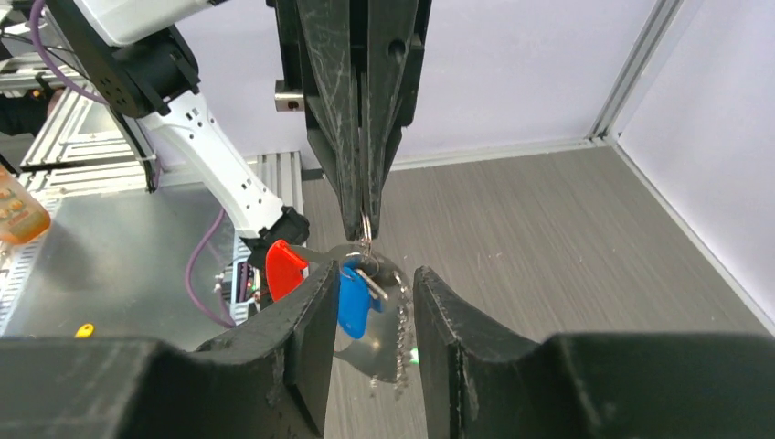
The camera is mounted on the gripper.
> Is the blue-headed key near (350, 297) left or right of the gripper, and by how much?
Left 12 mm.
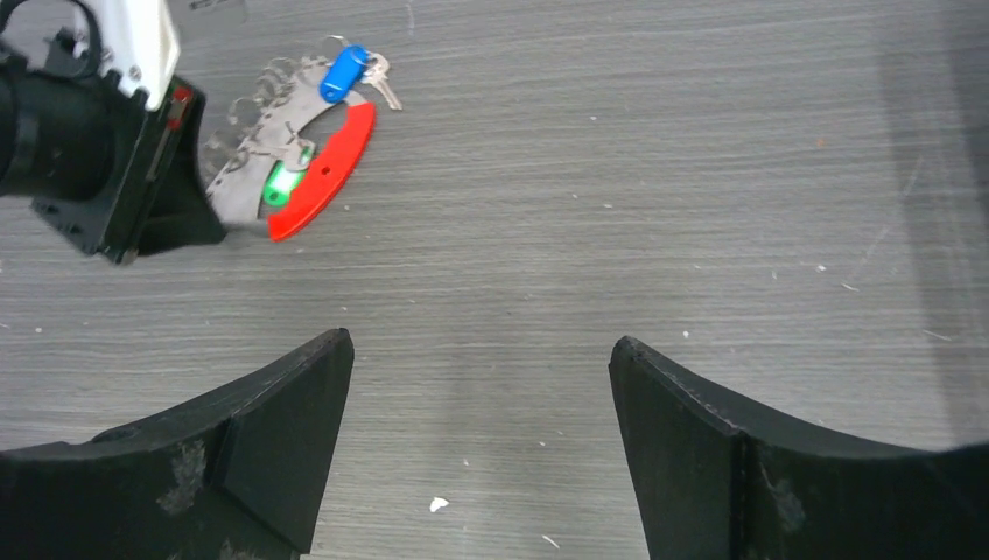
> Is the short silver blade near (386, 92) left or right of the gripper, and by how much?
Left 69 mm.
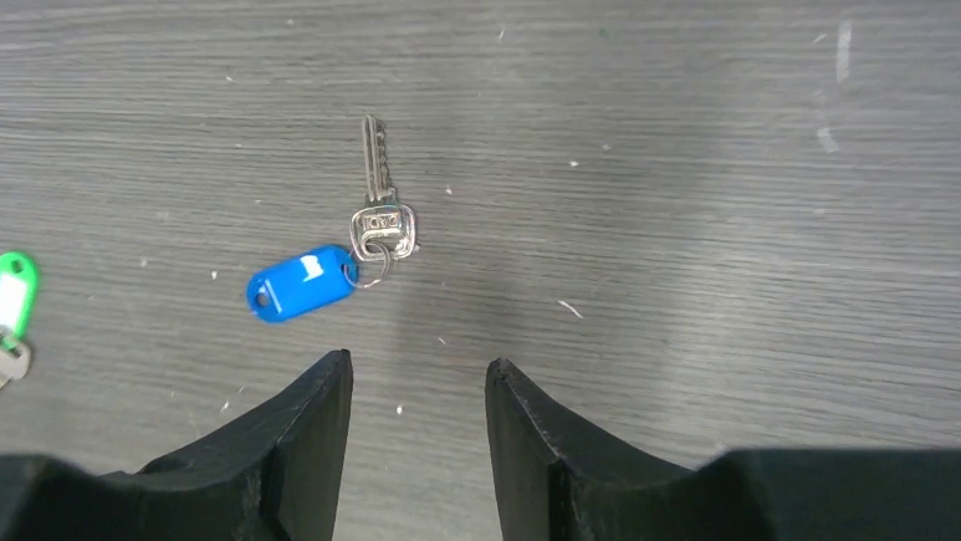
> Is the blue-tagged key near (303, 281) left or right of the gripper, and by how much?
Left 44 mm.
